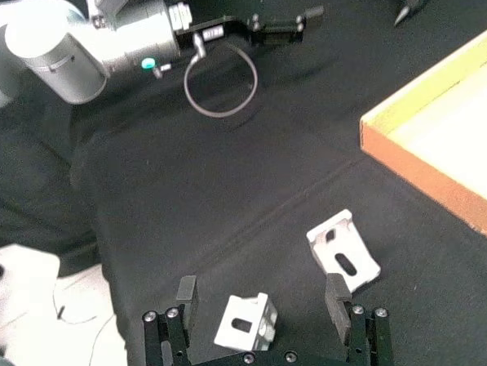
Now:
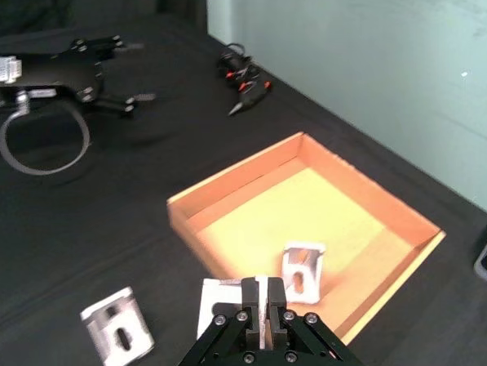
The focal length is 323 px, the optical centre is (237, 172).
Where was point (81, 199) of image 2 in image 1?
[259, 138]
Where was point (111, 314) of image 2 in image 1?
[328, 238]
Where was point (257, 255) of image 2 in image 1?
[480, 170]
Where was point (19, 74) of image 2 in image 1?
[190, 20]
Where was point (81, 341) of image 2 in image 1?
[300, 266]
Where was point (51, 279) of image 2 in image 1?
[255, 212]
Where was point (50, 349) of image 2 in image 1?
[273, 272]
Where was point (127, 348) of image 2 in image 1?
[352, 273]
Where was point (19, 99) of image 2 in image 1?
[196, 43]
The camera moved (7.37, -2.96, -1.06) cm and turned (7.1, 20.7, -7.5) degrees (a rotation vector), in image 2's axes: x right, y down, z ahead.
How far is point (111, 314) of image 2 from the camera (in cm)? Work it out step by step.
In image 1: (328, 238)
Lens distortion: small
With the camera's turn undone = (328, 238) rotated by (-7.1, -20.7, 7.5) degrees = (198, 282)
Parallax in x = 198 − 111 = 87 px
Pixels from centre = 198 − 237 = -39 px
Depth = (focal length × move right − pixels from centre × move ahead) / parallax = (323 × 7.37 − (-39) × (-1.06)) / 87 = (2380.51 − 41.34) / 87 = 2339.17 / 87 = 26.9 cm
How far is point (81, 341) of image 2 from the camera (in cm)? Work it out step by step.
In image 1: (300, 266)
Lens distortion: small
With the camera's turn undone = (300, 266) rotated by (-7.1, -20.7, 7.5) degrees = (166, 312)
Parallax in x = 166 − 81 = 85 px
Pixels from centre = 166 − 237 = -71 px
Depth = (focal length × move right − pixels from centre × move ahead) / parallax = (323 × 7.37 − (-71) × (-1.06)) / 85 = (2380.51 − 75.26) / 85 = 2305.25 / 85 = 27.1 cm
